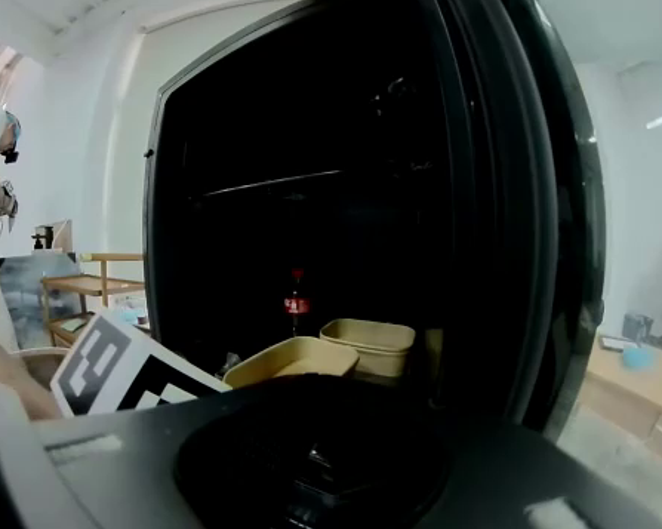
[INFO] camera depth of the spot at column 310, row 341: 344 millimeters
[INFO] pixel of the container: column 291, row 362
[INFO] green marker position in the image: Can't see any green marker
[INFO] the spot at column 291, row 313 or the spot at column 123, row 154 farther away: The spot at column 123, row 154
